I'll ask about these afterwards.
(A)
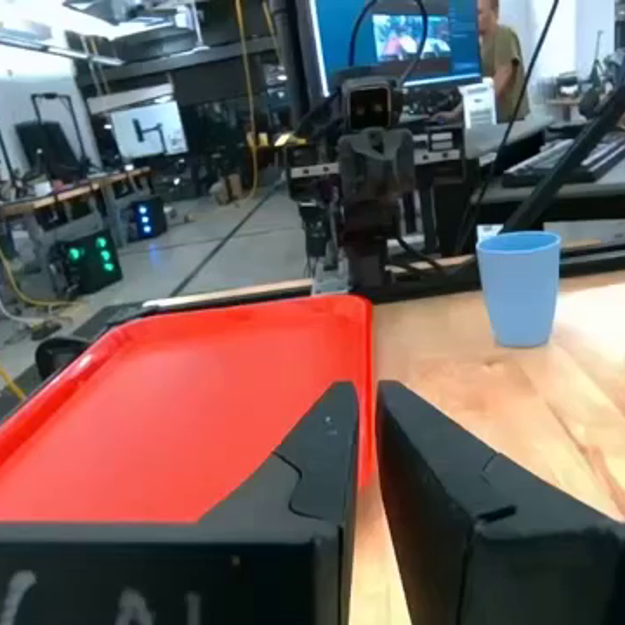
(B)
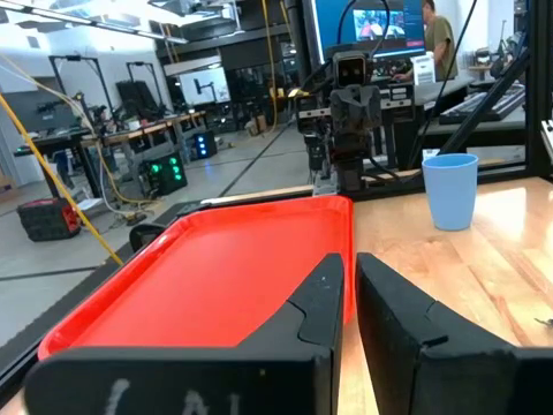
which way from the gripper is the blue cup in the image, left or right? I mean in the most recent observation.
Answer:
Right
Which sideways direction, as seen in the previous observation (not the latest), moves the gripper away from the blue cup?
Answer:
Left
